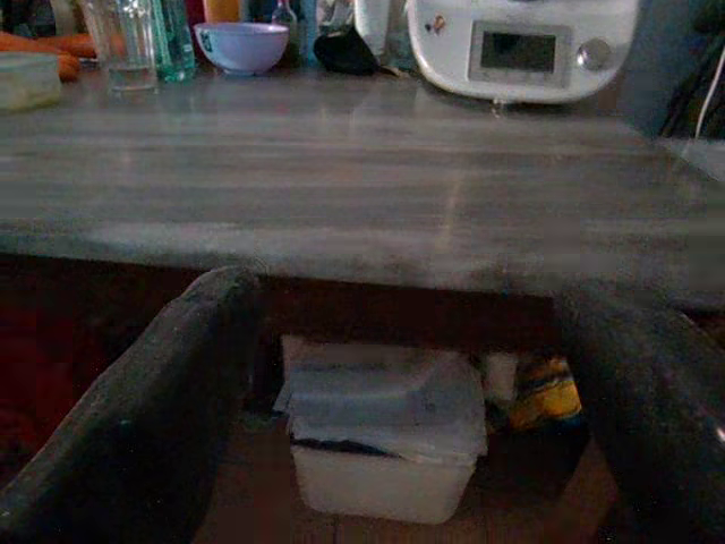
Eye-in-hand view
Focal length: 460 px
From the camera's point of view, is the surface at x=570, y=139 more than 0.8 m away?
Answer:
nope
Depth of the surface at x=416, y=48 from the viewer (m)?
Answer:
0.579 m
Along the viewing direction, how far away is the surface at x=391, y=219 (m)?
Answer:
0.292 m
Range to the surface at x=435, y=444 (m)?
Answer:
0.703 m
Report the depth value at the surface at x=545, y=213. (in m)
Answer:
0.307 m
